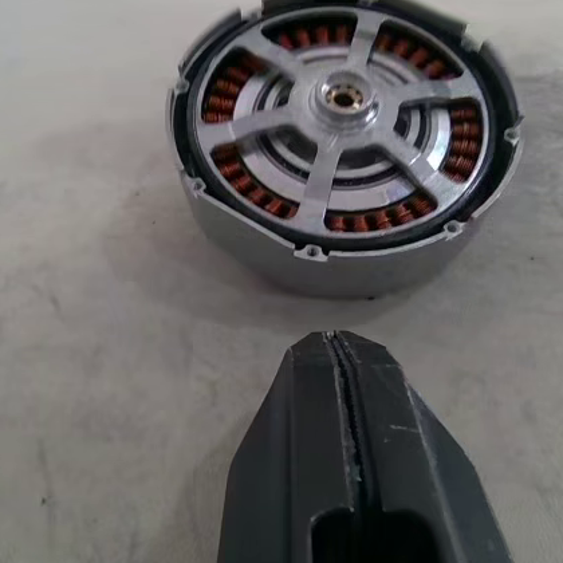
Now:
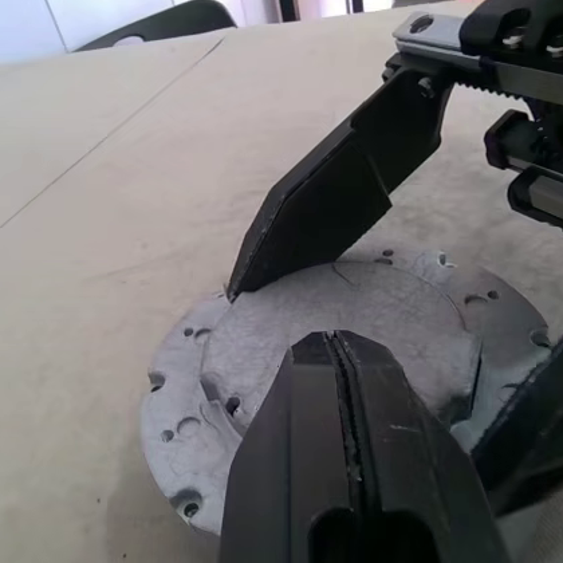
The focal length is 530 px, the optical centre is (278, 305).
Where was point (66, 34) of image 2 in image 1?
out of view
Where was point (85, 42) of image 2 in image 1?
out of view
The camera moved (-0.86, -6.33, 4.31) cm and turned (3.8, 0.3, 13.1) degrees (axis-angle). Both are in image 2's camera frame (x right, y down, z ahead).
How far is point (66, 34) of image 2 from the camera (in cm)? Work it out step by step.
In image 1: out of view, so can't triangulate
Depth by eye ≈ 79.6 cm
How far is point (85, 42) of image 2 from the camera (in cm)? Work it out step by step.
In image 1: out of view, so can't triangulate
Depth by eye ≈ 82.4 cm
